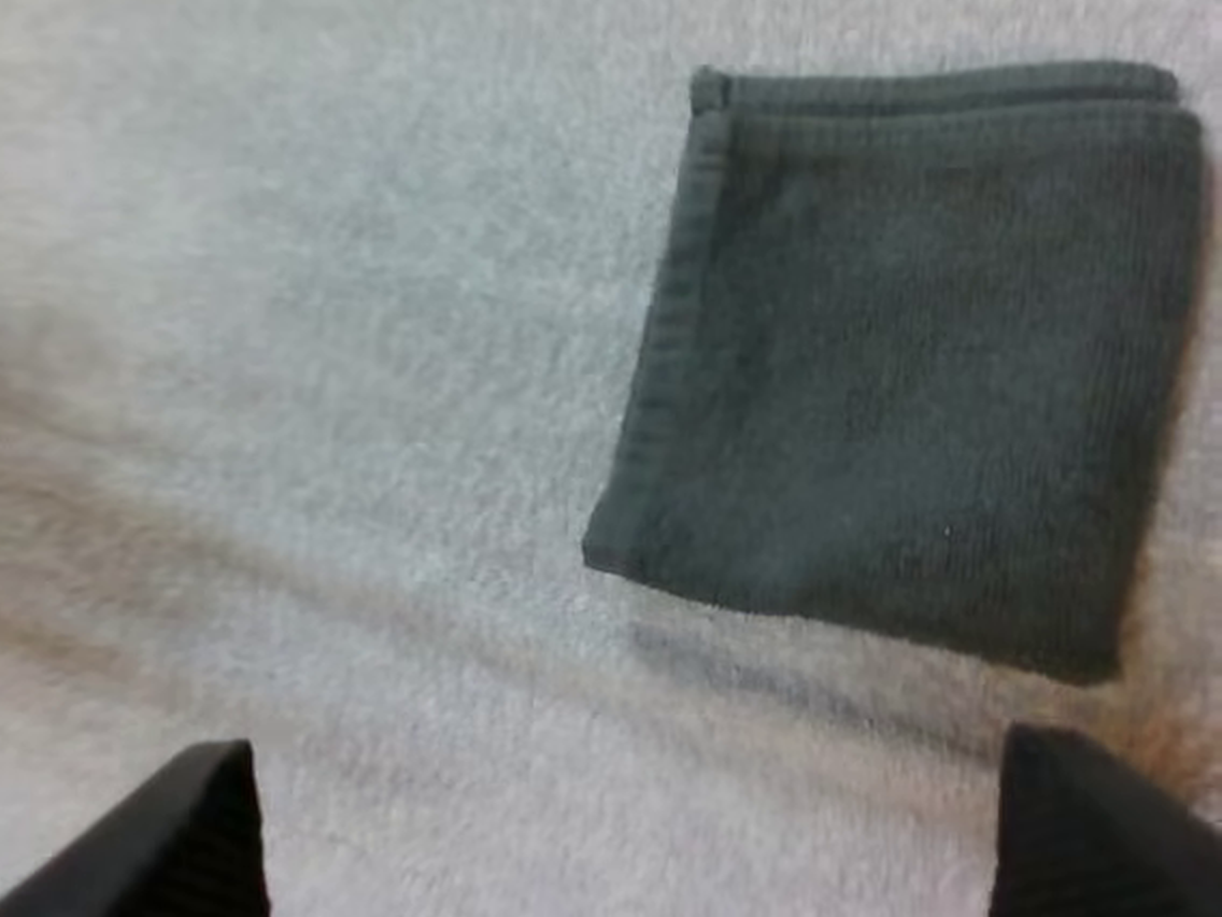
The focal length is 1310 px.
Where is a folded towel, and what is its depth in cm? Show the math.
Position in the image: (921, 369)
Edges: (845, 625), (966, 72)
Size in pixels = √((966 − 845)² + (625 − 72)²) = 566 px
True size ≈ 16.4 cm
Distance = focal length × true size / size in pixels = 1310 × 16.4 / 566 = 38.0 cm
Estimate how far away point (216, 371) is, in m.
0.487
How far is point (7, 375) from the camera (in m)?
0.531
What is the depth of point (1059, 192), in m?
0.363
